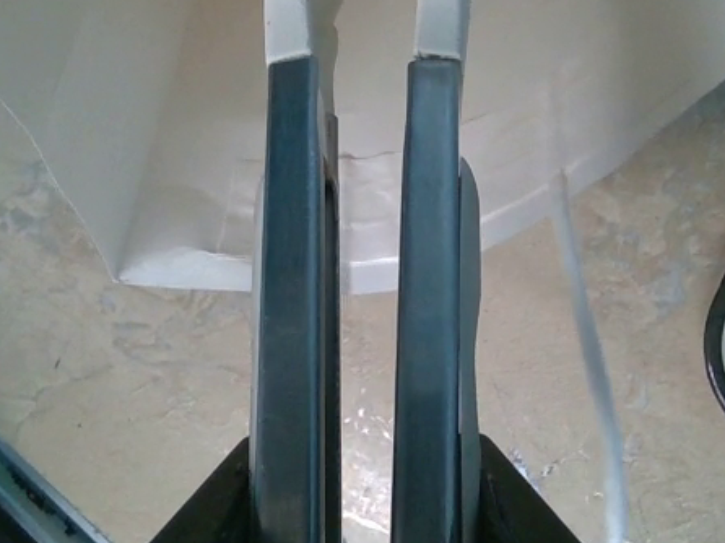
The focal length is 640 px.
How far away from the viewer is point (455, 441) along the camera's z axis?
7.8cm

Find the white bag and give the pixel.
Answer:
[82,78]

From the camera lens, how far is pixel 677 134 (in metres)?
0.256

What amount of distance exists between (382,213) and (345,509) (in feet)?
0.452

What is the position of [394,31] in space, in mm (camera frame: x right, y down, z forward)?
(15, -113, 296)

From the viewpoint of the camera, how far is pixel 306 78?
8.7 cm

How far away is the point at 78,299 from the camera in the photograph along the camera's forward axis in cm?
35.6

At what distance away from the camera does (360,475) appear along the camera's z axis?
296mm

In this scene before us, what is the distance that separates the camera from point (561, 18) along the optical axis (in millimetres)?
270

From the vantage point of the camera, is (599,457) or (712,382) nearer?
(712,382)

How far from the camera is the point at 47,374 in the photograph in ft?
1.186

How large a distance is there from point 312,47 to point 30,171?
34.4cm

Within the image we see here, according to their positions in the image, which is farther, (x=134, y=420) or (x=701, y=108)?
(x=134, y=420)

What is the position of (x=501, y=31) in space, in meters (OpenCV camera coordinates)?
(0.061, -0.106, 0.278)

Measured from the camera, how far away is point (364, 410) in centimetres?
29.6

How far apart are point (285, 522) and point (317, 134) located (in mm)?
49

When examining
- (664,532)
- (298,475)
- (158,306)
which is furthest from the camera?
(158,306)
